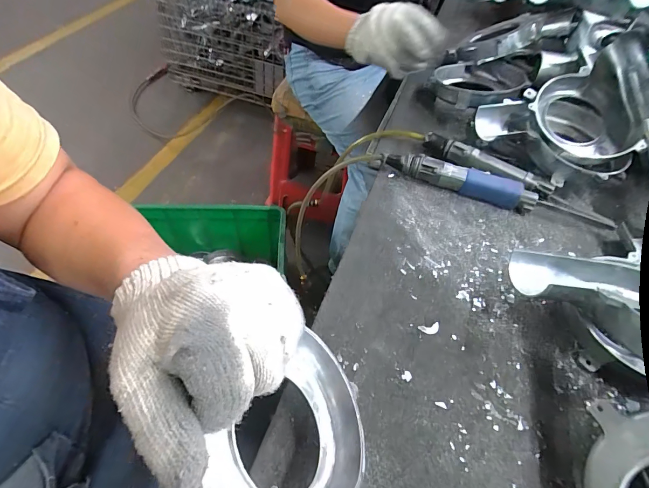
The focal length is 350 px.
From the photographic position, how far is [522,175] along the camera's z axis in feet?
1.53

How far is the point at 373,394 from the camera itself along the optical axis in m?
0.32

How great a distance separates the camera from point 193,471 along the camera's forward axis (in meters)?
0.15

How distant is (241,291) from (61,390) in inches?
8.87

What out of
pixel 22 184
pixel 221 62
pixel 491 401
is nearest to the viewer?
pixel 22 184

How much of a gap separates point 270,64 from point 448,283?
1.48 meters

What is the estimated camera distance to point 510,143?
516 millimetres

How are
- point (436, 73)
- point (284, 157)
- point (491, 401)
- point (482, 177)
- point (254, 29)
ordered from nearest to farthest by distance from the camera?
point (491, 401) < point (482, 177) < point (436, 73) < point (284, 157) < point (254, 29)

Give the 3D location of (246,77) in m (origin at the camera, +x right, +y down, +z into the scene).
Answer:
(-0.366, -0.781, 1.641)

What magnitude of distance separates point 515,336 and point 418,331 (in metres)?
0.10

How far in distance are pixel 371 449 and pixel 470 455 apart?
8.3 centimetres

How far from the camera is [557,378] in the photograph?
33.5cm

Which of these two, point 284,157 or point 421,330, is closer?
point 421,330

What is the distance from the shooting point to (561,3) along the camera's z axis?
544 mm

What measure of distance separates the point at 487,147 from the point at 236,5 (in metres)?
1.43

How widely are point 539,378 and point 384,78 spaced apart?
71.5cm

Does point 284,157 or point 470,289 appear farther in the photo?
point 284,157

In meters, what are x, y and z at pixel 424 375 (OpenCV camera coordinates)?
(0.094, 0.124, 0.329)

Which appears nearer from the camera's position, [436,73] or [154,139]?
[436,73]

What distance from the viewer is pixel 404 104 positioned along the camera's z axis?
610 mm

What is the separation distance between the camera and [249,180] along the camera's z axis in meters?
1.63

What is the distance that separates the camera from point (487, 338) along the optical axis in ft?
1.16

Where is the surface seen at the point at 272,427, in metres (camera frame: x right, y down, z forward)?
(-0.045, 0.158, 0.301)
